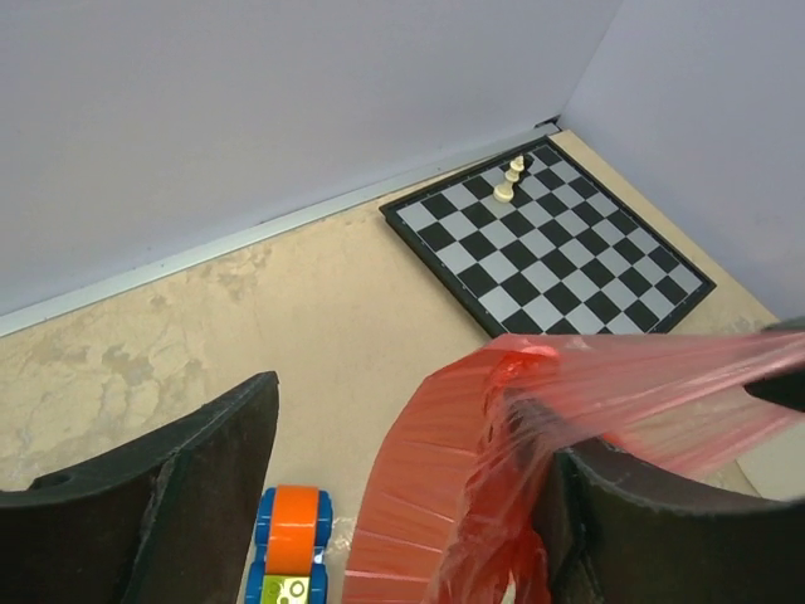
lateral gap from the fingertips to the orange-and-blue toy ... 7.4 centimetres to the left
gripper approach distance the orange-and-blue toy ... 4.1 centimetres
